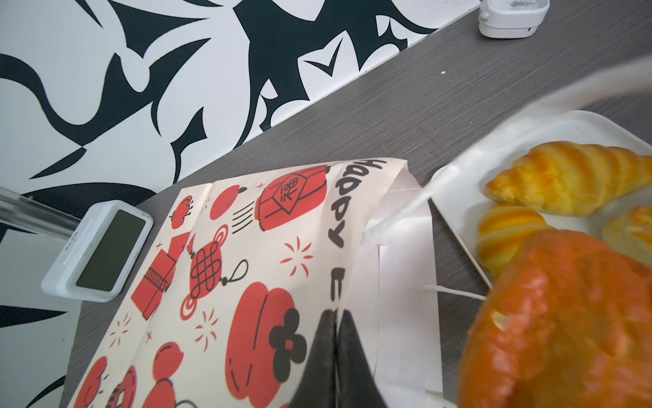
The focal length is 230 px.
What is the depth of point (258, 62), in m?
0.404
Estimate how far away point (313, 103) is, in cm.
49.7
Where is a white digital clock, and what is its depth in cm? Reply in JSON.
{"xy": [91, 267], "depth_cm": 32.5}
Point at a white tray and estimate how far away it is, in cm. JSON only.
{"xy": [456, 208], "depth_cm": 27.6}
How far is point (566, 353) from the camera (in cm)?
9.9
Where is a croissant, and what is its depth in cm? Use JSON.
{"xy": [567, 179], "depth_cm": 21.7}
